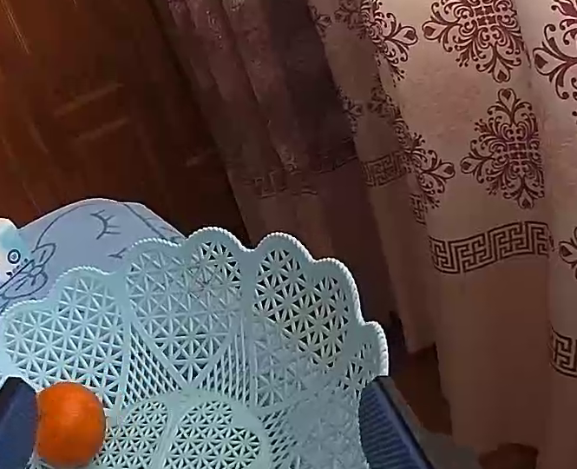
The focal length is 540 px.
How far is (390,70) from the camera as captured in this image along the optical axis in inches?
22.85

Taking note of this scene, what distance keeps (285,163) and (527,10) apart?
2.149 feet

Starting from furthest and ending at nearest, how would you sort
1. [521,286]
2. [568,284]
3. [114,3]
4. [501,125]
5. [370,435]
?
1. [114,3]
2. [521,286]
3. [501,125]
4. [568,284]
5. [370,435]

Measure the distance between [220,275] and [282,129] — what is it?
69.3 cm

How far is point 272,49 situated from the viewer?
2.812 ft

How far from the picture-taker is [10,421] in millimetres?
91

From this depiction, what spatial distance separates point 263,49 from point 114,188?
65.2 centimetres

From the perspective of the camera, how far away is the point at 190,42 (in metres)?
0.96

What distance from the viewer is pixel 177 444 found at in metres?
0.22

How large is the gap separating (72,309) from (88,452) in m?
0.08

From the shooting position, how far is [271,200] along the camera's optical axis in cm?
102.4

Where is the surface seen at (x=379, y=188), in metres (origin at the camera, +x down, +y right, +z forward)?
(-0.082, 0.164, 0.943)

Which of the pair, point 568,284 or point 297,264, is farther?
point 568,284

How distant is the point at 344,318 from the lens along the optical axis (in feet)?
0.66

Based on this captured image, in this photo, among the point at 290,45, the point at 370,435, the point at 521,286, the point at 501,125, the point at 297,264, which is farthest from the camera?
the point at 290,45

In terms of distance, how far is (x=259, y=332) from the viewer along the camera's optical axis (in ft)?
0.80

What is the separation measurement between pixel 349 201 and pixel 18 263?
679mm

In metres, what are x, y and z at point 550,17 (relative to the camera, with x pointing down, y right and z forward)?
(-0.148, 0.188, 0.318)

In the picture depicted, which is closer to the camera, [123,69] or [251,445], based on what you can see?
[251,445]

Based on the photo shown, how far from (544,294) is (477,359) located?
13.7 cm

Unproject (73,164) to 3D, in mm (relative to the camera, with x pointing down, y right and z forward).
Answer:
(-182, -543, 1274)

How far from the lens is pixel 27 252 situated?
43.4 centimetres

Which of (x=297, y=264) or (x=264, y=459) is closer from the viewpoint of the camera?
(x=264, y=459)
